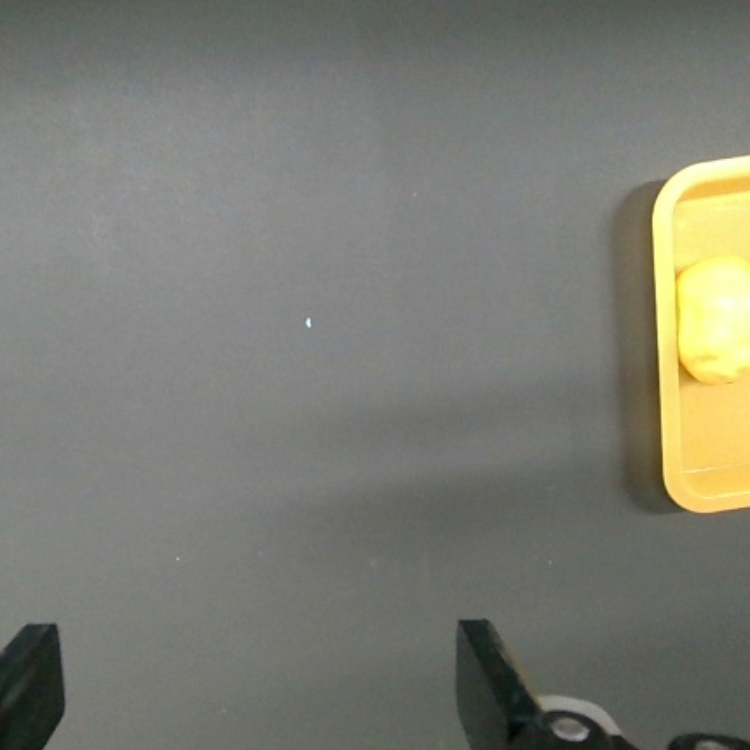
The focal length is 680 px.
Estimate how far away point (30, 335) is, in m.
0.514
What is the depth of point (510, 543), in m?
0.555
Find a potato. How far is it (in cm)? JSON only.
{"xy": [724, 320], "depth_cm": 48.0}
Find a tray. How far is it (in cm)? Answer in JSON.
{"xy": [715, 482], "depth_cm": 53.6}
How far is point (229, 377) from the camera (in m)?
0.524
